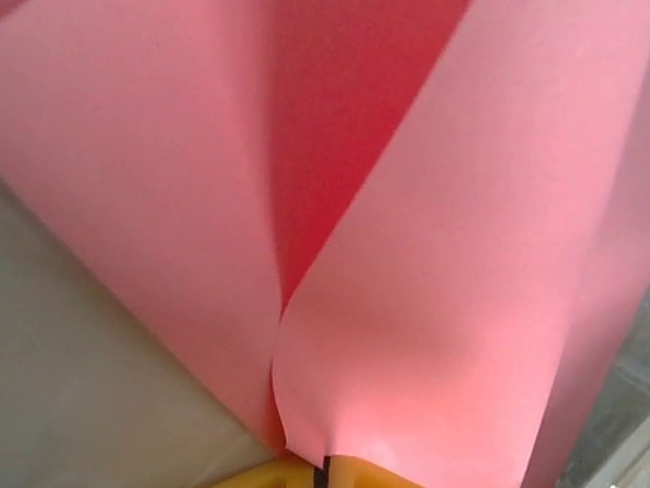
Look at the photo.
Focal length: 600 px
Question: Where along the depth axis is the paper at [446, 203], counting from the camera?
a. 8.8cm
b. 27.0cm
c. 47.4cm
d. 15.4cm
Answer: a.

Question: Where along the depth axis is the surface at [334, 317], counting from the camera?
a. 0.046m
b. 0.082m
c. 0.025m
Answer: b.

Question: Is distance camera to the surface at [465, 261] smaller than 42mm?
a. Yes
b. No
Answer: b.

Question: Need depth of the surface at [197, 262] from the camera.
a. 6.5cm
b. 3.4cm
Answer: a.

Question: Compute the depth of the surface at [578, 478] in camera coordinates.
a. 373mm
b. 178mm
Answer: b.

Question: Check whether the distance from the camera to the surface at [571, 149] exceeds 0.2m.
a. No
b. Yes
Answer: a.

